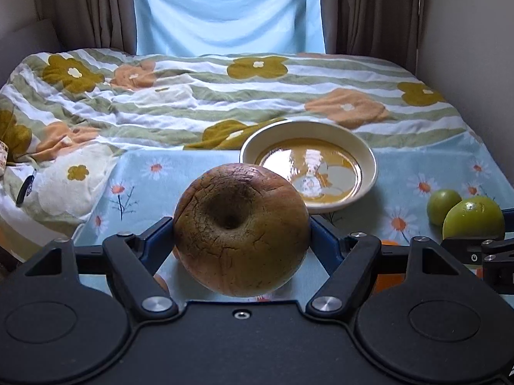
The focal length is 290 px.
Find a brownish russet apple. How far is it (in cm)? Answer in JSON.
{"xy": [242, 230], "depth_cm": 12.1}
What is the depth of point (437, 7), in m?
1.020
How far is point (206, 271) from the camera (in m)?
0.119
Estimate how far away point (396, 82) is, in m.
1.087
